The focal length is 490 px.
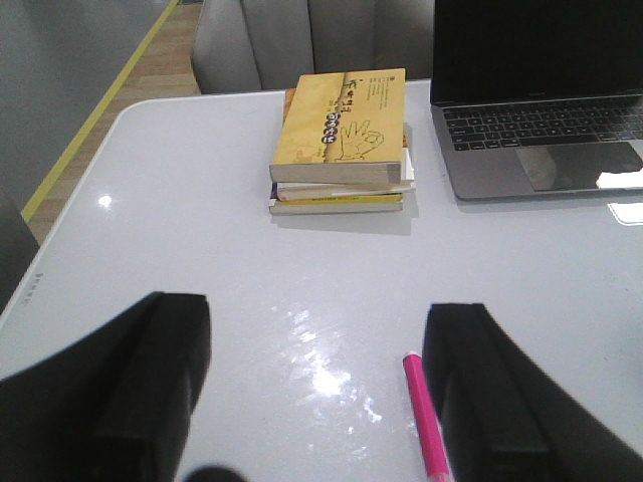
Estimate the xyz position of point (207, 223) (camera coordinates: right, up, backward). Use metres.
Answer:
(-0.134, -0.006, -0.574)

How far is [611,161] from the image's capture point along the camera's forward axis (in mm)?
583

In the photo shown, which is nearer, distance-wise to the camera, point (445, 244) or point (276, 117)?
point (445, 244)

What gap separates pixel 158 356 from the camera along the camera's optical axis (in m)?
0.089

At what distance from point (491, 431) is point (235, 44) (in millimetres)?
979

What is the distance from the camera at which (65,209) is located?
61.7cm

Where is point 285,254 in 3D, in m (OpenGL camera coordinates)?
(-0.039, -0.038, -0.526)

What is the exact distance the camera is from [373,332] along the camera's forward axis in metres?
0.444

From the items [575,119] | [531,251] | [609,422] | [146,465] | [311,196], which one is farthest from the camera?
[575,119]

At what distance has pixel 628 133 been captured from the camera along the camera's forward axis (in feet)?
2.032

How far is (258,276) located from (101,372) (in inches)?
16.95

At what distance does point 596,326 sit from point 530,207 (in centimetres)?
15.8

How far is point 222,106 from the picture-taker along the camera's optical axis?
77.1 centimetres

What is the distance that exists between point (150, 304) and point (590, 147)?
628 mm

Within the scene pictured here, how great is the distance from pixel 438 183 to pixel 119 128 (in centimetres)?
48.4

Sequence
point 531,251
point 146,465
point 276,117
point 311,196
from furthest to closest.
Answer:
1. point 276,117
2. point 311,196
3. point 531,251
4. point 146,465

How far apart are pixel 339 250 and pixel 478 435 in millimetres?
449

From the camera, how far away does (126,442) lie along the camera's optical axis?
72mm

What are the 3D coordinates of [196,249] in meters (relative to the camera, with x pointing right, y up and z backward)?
(-0.138, -0.034, -0.543)

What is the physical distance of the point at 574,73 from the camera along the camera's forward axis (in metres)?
0.681

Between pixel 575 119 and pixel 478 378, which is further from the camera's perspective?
pixel 575 119

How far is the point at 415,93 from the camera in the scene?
2.476ft

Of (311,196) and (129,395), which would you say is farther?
(311,196)
